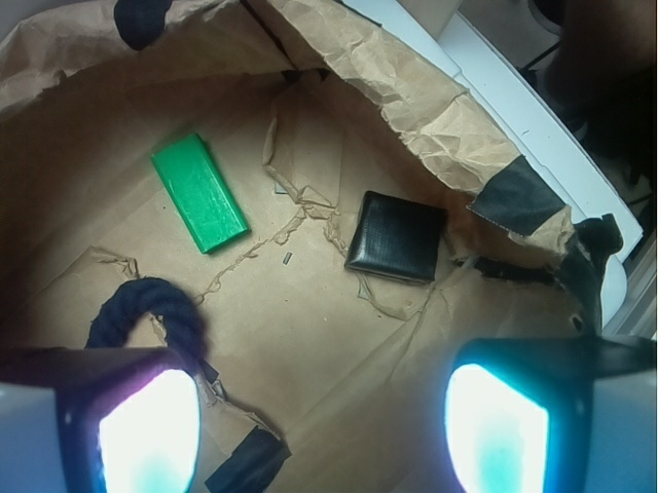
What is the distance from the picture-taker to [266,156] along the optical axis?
0.209 m

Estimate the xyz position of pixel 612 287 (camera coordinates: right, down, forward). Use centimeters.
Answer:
(19.9, 2.4, 20.9)

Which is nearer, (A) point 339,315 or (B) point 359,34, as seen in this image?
(B) point 359,34

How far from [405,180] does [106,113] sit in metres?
0.181

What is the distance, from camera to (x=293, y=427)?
197mm

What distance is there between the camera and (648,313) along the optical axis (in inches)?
7.69

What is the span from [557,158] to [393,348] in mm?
179

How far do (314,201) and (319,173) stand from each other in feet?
0.064

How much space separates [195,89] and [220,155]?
4.4 cm

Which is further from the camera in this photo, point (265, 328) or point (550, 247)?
point (265, 328)

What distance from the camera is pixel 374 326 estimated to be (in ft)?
0.688

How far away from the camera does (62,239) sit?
7.60 inches

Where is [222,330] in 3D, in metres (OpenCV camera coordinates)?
(-0.053, 0.046, 0.199)

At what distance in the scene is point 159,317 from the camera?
0.196 metres

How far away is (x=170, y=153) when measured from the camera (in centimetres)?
19.4

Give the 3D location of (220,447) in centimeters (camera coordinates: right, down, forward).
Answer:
(-5.3, 11.3, 19.0)

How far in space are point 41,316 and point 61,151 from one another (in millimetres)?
97

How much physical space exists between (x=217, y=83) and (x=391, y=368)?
8.17 inches

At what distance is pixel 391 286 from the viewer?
209 millimetres

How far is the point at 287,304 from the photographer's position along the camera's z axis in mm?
206

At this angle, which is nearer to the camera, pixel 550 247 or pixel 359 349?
pixel 550 247
